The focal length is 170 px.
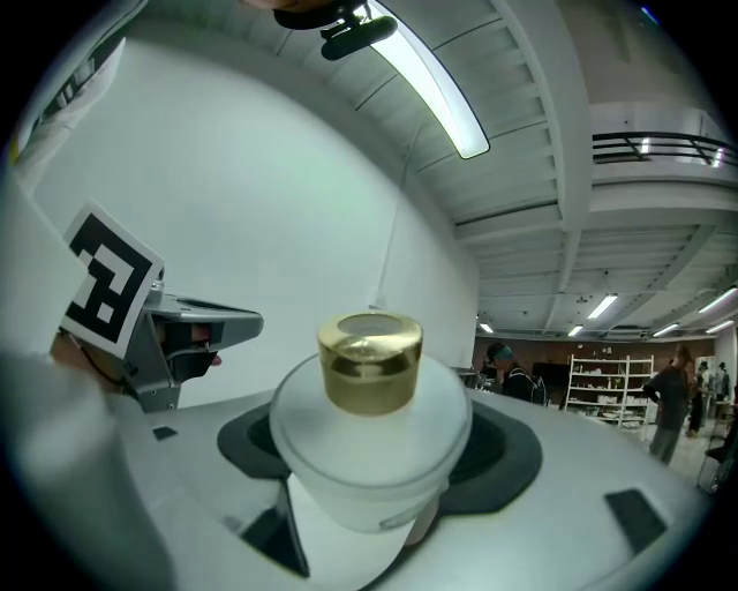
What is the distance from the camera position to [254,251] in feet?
1.777

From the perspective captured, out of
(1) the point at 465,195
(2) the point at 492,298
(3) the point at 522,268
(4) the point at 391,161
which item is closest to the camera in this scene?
(4) the point at 391,161

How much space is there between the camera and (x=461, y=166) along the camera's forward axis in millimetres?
1105

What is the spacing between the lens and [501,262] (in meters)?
2.111

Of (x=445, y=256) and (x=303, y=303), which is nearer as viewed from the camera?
(x=303, y=303)

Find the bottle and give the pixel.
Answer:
[373,444]

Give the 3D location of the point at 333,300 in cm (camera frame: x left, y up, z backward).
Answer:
(16.8, -0.9, -76.3)

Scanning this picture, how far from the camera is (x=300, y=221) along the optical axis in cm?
65.6

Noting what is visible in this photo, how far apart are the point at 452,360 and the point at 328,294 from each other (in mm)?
1504

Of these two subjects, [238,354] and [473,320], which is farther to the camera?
[473,320]

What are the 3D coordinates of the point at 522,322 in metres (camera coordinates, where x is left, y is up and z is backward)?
(-4.184, -0.661, -3.891)

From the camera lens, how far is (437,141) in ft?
3.183

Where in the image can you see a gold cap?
[370, 363]

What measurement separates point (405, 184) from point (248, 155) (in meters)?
1.028

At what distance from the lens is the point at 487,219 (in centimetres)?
151.1

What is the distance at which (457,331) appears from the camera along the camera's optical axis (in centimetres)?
170.1

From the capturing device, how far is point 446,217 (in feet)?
5.234

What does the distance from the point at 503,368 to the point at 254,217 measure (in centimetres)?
222.3

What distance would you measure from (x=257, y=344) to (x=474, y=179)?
1.844m
